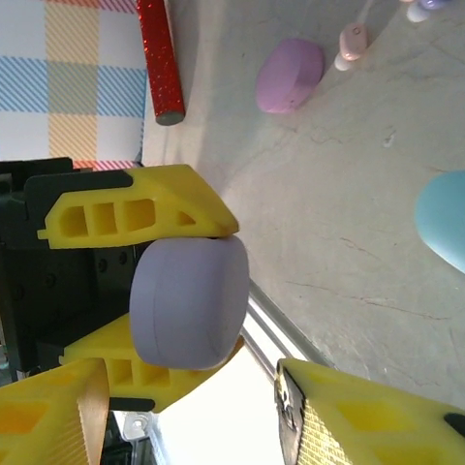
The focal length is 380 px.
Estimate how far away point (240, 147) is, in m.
0.385
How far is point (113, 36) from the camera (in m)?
0.659
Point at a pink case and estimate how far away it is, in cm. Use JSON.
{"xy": [291, 73], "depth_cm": 26.7}
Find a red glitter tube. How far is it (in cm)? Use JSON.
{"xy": [166, 89], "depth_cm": 50.1}
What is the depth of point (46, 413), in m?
0.065
